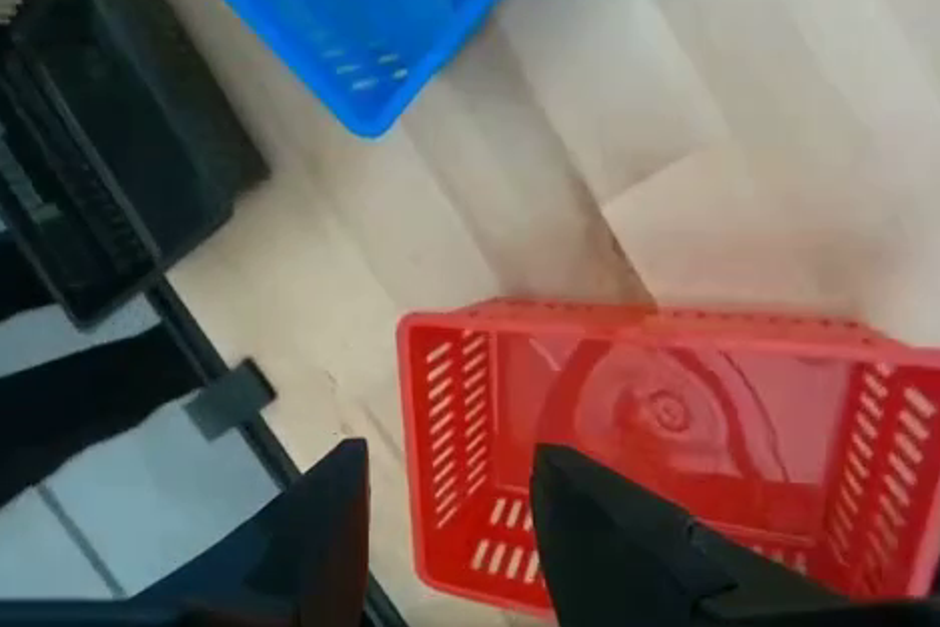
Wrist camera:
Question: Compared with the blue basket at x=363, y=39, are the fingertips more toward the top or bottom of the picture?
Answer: bottom

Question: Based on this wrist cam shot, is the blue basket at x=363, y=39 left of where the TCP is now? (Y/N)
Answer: Y

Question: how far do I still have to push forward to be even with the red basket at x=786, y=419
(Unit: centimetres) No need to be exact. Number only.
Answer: 11

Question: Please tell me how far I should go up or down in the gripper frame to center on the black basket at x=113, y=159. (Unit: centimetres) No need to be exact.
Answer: 3 up

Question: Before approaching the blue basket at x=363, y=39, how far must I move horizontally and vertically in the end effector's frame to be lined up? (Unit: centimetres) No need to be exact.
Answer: 2 to the left and 8 up

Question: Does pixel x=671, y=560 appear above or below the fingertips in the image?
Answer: below

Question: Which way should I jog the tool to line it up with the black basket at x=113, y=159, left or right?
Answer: left

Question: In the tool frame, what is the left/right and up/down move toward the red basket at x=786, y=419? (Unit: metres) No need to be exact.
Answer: 0.13 to the right and 0.05 down

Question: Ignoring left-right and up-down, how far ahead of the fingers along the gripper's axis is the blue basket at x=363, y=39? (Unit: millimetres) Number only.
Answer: 163

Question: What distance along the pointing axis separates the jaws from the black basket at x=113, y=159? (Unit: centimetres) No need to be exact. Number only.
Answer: 23

